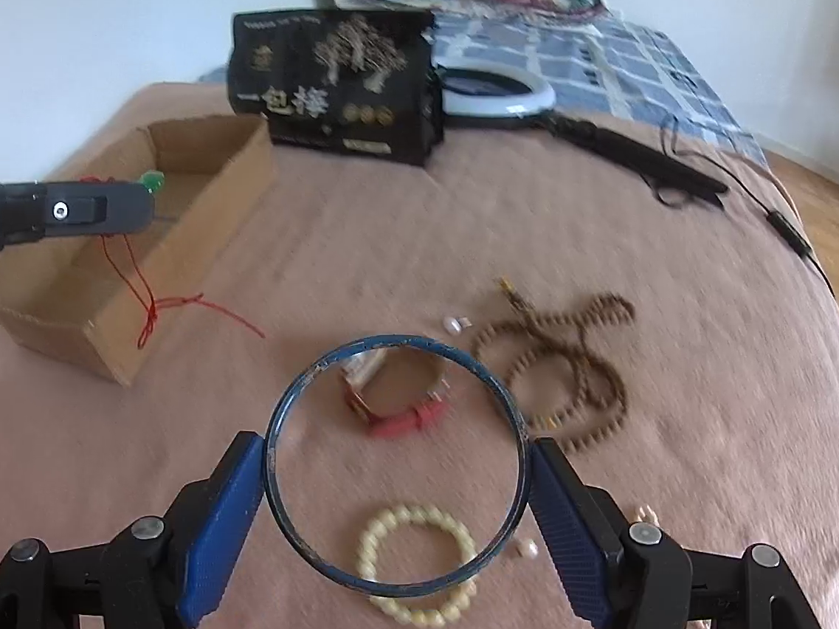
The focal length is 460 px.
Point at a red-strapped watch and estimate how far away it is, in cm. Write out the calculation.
Position in the image: (414, 421)
Edges: (345, 395), (447, 388)
Size in pixels = √((447 - 345)² + (395 - 388)²) = 102 px
Physical size ≈ 5.5 cm
Distance = focal length · physical size / size in pixels = 460 · 5.5 / 102 = 24.8 cm
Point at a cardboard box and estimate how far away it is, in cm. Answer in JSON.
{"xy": [57, 294], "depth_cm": 32.0}
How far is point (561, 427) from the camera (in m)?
0.24
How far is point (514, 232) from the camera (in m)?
0.35
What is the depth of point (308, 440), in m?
0.24
